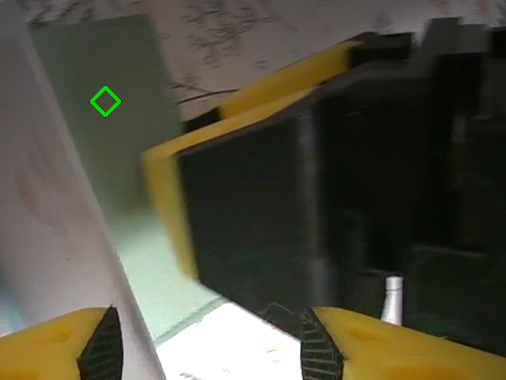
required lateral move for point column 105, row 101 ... left
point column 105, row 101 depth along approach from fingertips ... 84 mm
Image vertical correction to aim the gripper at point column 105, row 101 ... up
